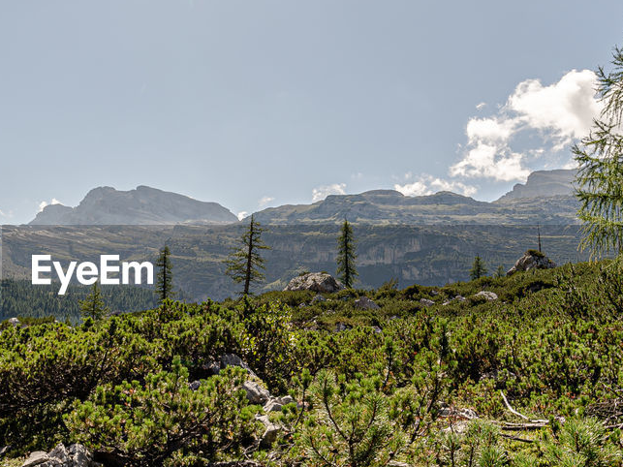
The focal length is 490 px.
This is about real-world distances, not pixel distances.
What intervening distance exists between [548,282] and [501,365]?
26.2m

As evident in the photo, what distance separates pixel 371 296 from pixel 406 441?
1402 inches

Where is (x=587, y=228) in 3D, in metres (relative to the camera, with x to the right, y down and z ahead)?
(8.67, 0.01, 19.33)

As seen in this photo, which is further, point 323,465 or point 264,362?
point 264,362

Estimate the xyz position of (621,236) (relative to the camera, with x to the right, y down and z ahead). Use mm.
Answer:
(9240, 291, 18546)

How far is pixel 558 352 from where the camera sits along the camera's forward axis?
31.9ft

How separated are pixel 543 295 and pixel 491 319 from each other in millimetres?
12913

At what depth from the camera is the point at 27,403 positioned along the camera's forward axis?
1155 centimetres

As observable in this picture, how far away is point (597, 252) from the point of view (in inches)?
751

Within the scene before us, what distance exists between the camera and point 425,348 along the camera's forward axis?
974 cm

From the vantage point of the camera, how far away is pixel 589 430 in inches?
155

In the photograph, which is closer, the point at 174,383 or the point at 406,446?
the point at 406,446

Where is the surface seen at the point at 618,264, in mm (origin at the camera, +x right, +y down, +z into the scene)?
(9201, 1150, 18540)

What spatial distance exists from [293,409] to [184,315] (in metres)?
10.1

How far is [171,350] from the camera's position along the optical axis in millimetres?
12646

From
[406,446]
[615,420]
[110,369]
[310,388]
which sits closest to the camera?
[310,388]

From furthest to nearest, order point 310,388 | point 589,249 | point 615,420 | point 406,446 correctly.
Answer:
point 589,249, point 615,420, point 406,446, point 310,388

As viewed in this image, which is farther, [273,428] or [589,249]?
[589,249]

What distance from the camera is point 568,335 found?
426 inches

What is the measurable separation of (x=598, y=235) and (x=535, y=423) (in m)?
13.2

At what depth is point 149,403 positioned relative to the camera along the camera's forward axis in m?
8.78

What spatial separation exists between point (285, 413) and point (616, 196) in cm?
1585

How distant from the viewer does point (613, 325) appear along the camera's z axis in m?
10.9
